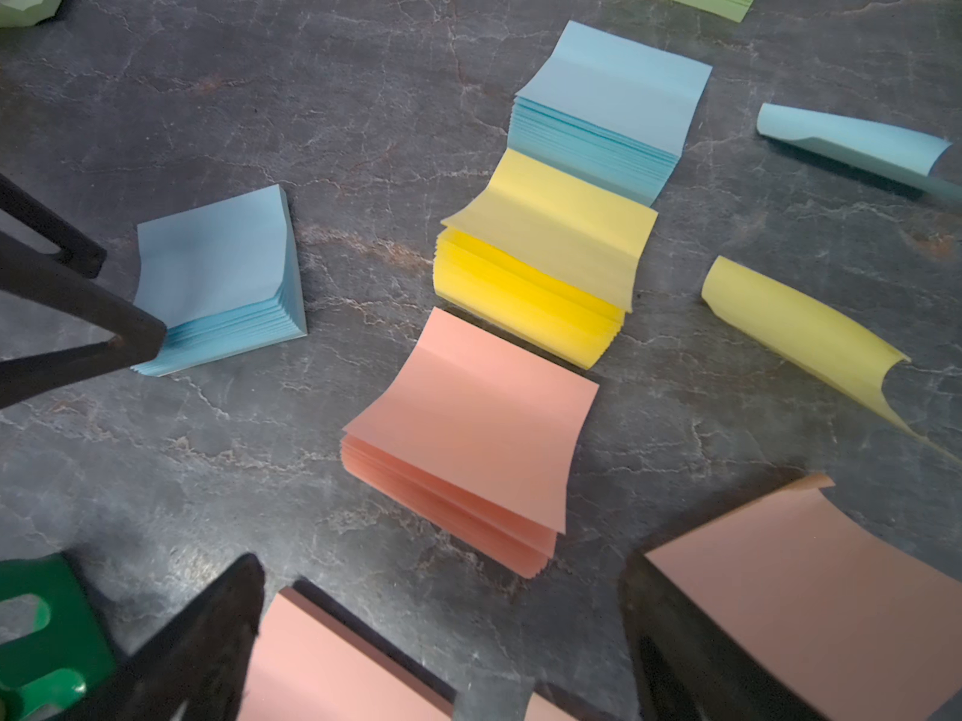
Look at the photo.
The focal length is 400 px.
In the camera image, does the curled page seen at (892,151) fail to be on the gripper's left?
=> yes
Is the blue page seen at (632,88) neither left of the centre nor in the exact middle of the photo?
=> yes
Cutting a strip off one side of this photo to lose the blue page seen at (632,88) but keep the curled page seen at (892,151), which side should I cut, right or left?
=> left
